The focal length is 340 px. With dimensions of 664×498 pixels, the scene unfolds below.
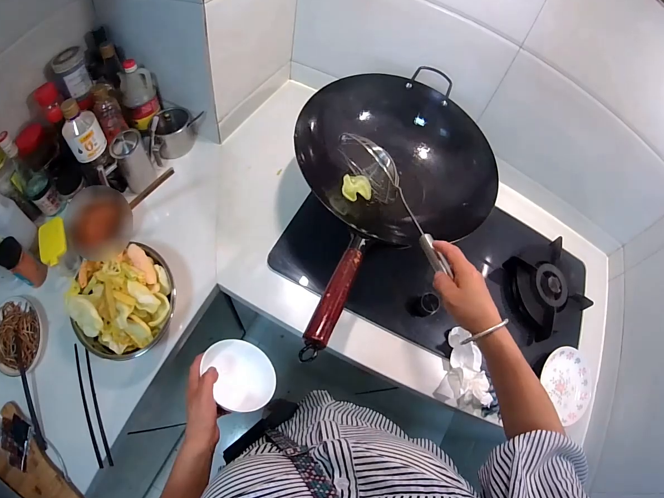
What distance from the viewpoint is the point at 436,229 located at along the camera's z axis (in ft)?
2.142

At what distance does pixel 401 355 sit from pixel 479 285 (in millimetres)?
288

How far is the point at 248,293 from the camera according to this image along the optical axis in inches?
24.54

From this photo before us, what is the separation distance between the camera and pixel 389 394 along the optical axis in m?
1.283

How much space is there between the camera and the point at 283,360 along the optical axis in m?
1.322

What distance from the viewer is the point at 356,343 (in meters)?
0.615

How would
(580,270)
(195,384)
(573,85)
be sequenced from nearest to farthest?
(195,384), (573,85), (580,270)

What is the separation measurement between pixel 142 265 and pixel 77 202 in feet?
0.930

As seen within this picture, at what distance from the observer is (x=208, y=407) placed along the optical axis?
1.325 feet

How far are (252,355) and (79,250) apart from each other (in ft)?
1.434

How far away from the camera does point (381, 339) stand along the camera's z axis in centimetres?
62.3

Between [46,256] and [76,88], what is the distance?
0.388 m

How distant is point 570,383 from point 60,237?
45.48 inches

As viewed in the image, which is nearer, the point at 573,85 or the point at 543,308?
the point at 573,85

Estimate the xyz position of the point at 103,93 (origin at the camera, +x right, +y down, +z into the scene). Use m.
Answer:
(-0.466, -0.315, 0.526)

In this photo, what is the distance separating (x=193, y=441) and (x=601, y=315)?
1.004 metres

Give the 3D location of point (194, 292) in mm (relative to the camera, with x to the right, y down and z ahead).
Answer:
(-260, 84, 609)

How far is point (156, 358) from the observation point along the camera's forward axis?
54.3 centimetres

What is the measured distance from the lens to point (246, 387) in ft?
1.635

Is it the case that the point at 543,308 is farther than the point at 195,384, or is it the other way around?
the point at 543,308

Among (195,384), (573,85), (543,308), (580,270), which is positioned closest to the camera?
(195,384)

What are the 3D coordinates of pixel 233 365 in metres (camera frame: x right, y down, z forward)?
(-0.157, 0.188, 0.507)
